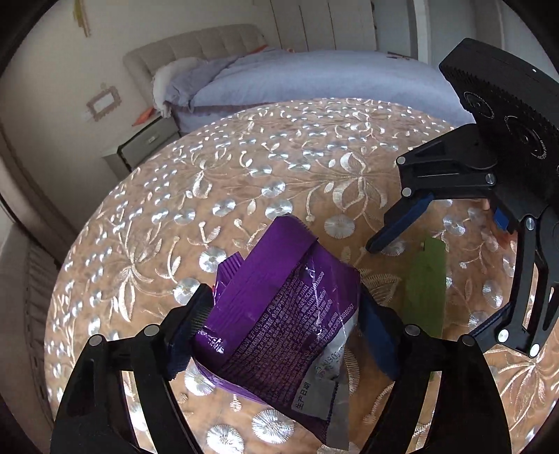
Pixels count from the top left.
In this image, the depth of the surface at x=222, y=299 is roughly 7.7 cm.
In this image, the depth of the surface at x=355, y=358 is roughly 10.5 cm.
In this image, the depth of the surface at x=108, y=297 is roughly 16.1 cm.
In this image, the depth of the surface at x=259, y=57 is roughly 153.0 cm.
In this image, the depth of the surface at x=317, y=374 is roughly 7.5 cm.
